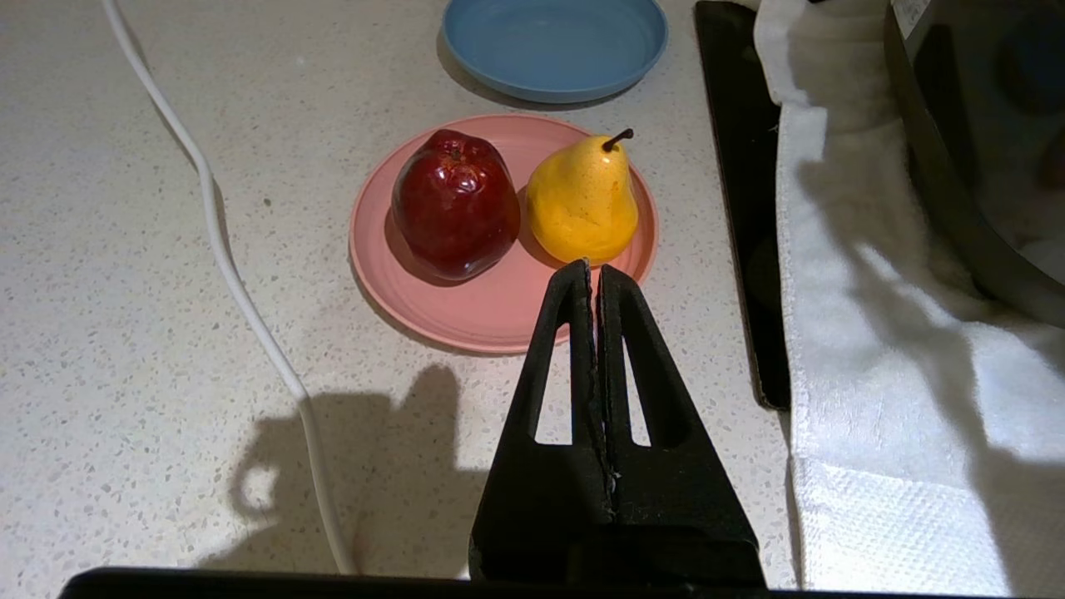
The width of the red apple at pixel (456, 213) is 6.9 centimeters.
